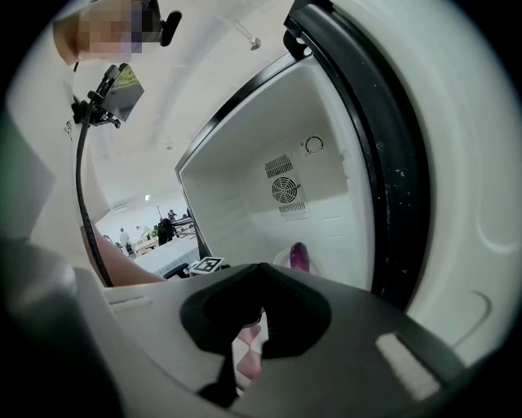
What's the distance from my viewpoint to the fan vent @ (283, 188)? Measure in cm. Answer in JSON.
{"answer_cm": 36.8}
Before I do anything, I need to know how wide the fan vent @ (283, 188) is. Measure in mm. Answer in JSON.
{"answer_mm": 76}
